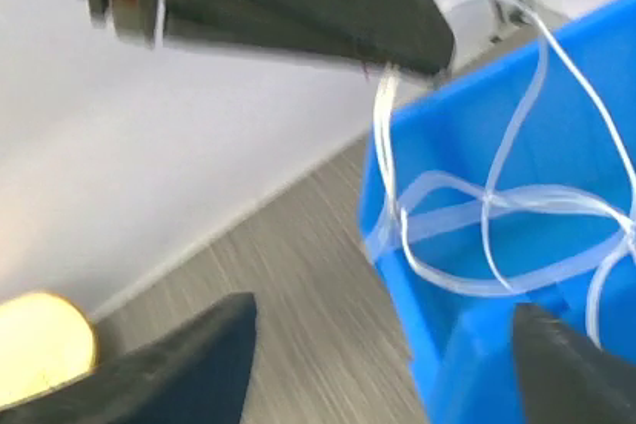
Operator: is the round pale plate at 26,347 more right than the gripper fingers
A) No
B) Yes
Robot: A) No
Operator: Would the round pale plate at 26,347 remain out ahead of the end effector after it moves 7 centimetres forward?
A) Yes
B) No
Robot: A) Yes
